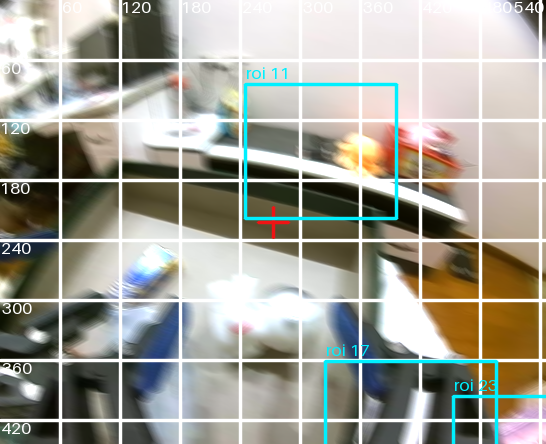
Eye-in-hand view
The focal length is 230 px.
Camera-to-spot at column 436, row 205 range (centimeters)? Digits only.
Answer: 79.0
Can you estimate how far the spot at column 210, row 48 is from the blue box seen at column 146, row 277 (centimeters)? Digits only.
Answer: 118.6
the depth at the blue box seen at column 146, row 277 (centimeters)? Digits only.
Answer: 16.1
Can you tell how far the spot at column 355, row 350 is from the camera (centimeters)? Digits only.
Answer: 7.7
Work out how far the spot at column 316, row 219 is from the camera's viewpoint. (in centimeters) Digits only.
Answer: 19.4
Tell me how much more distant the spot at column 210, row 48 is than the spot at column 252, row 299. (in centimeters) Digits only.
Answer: 71.5
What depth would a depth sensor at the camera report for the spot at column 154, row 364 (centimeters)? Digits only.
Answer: 6.2
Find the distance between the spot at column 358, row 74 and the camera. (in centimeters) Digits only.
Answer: 83.2
